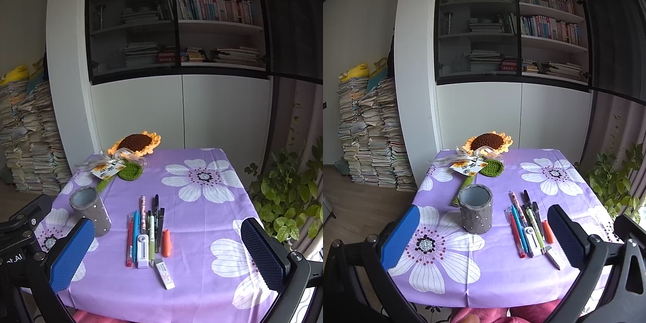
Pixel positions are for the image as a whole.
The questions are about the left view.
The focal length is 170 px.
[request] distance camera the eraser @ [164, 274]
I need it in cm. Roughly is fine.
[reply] 26 centimetres.
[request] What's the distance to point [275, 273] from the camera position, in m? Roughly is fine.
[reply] Looks like 0.06 metres.
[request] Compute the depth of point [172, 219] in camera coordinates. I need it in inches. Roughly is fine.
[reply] The depth is 15 inches.
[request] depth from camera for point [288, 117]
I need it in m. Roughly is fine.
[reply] Point [288, 117] sits about 0.77 metres away.
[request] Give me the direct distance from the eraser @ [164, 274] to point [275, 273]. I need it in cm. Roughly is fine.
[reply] Estimated: 26 centimetres.
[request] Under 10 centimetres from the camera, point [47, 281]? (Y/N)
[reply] Y
